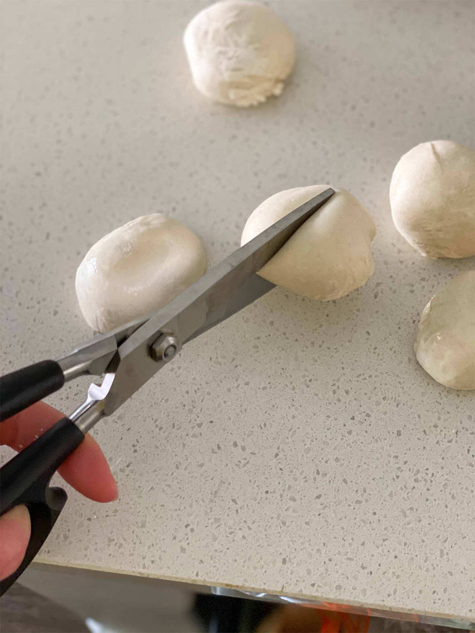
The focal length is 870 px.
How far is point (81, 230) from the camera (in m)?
0.432
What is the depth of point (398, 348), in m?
0.382
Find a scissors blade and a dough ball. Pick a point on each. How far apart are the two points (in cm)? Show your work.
Scissors blade: at (204, 304), depth ≈ 34.3 cm
Dough ball: at (318, 243), depth ≈ 36.3 cm
Offset in the image plane ≈ 5.3 cm
Depth offset = 36.3 − 34.3 = 2.0 cm
Distance = √(offset in the image plane² + depth offset²) = √(5.3² + 2.0²) = 5.7 cm
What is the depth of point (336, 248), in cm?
36.4
